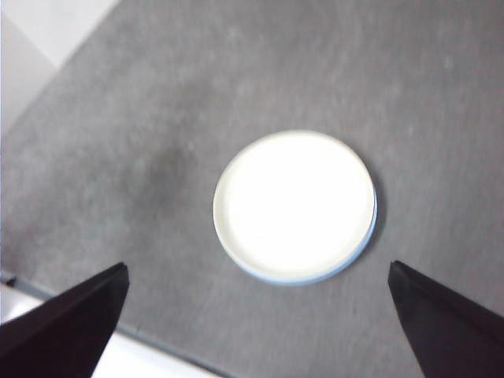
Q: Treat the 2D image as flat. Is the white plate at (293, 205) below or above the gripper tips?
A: In the 2D image, the white plate at (293, 205) is above the gripper tips.
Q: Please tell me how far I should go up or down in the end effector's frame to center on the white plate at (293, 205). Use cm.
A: Shift 12.1 centimetres down.
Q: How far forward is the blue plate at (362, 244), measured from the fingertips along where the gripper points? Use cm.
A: Close to 24.9 centimetres.
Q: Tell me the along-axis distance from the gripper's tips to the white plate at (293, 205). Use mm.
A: Still 329 millimetres.
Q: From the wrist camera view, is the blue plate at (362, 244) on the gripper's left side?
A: No.
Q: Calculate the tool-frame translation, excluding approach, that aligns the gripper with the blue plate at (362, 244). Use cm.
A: It's 11.8 centimetres right and 13.4 centimetres down in the gripper's frame.
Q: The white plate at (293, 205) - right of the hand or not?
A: Yes.
